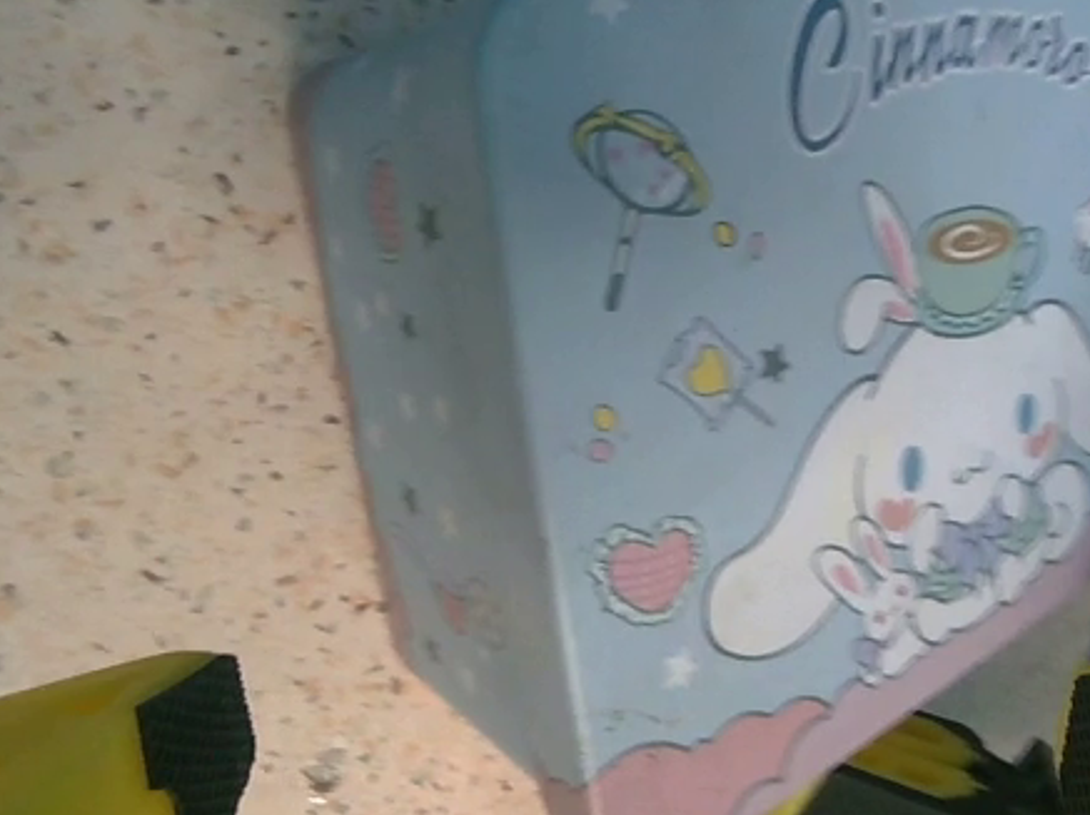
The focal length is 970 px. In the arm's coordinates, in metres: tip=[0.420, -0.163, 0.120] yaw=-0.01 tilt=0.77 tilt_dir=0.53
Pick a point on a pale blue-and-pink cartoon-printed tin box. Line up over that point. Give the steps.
Pale blue-and-pink cartoon-printed tin box: pixel (759, 290)
Spot straight below the gripper: (274, 489)
Error right in the picture ~ 0.046 m
Error up in the picture ~ 0.037 m
Picture right, in the arm's axes = (cos(yaw), sin(yaw)) = (cos(-0.01), sin(-0.01)) = (1.000, -0.010)
Picture up, in the arm's axes = (-sin(yaw), cos(yaw)) = (0.010, 1.000)
Move = error right * picture right + error up * picture up = 0.046 * (1.000, -0.010) + 0.037 * (0.010, 1.000) = (0.046, 0.037) m
Goal = tip + move = (0.420, -0.163) + (0.046, 0.037) = (0.466, -0.126) m
Length of the move = sqrt(0.046**2 + 0.037**2) = 0.059 m
Lined up to begin with (within 0.02 m)? 0.059 >= 0.02, so no
